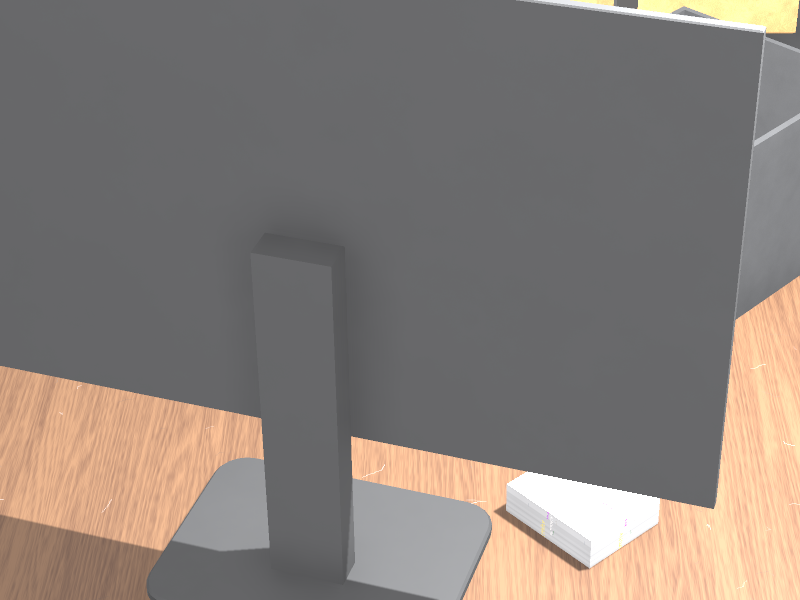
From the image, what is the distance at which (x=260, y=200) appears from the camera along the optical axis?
1239 millimetres

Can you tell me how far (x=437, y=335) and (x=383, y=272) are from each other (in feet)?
0.182

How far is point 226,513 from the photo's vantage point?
1433 mm

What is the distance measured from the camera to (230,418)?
1545 millimetres

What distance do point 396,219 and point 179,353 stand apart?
21.2cm

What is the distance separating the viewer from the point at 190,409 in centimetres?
155.5

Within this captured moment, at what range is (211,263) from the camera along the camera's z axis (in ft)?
4.201

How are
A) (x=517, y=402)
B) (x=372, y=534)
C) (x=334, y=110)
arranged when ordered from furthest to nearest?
1. (x=372, y=534)
2. (x=517, y=402)
3. (x=334, y=110)

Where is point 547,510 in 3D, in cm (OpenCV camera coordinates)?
(10.8, 15.3, 140.6)

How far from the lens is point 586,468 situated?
127.3cm

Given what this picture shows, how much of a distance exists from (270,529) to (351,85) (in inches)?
13.98

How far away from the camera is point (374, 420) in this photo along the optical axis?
51.56 inches

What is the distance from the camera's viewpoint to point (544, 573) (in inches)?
54.73

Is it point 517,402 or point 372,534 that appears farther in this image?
point 372,534

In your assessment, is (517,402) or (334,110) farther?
(517,402)

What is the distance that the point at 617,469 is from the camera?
126.5 centimetres

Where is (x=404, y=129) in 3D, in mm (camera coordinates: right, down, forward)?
(3, -104, 1174)

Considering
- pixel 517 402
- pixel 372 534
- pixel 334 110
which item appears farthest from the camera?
pixel 372 534

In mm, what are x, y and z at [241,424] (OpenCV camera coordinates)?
(-126, 99, 1538)

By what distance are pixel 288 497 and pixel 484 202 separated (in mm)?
281

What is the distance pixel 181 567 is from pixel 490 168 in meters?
0.407

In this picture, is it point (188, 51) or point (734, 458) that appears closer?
point (188, 51)

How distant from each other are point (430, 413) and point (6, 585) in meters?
0.343
